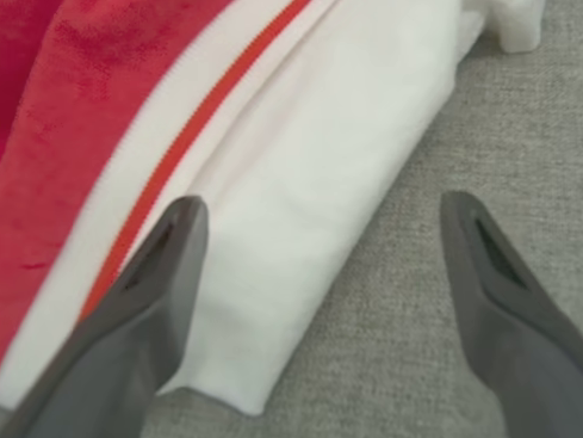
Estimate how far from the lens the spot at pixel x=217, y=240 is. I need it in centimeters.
11.5 cm
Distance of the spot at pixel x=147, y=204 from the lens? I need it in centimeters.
11.8 cm
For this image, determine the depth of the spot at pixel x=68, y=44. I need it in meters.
0.119 m
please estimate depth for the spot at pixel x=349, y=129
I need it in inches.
4.7 in
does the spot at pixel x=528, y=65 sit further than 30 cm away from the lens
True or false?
false
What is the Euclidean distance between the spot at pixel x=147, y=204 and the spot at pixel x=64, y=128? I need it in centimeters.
2.3 cm
